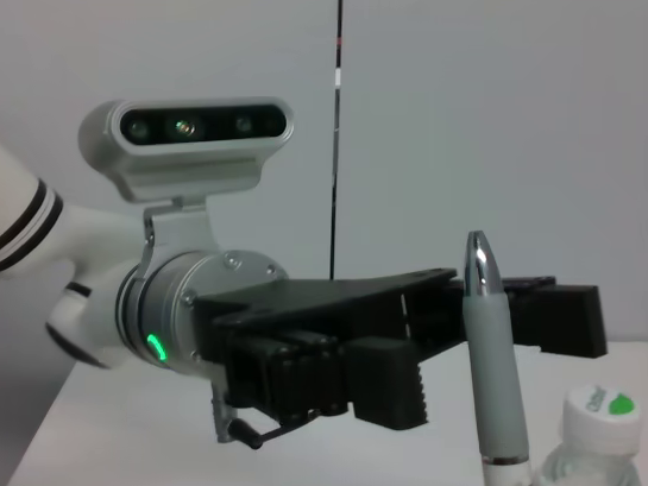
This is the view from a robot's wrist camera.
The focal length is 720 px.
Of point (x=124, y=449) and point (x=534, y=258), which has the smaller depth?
Point (x=124, y=449)
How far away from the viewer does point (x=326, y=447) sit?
22.0 inches
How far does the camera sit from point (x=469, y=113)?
27.1 inches
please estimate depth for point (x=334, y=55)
26.3 inches
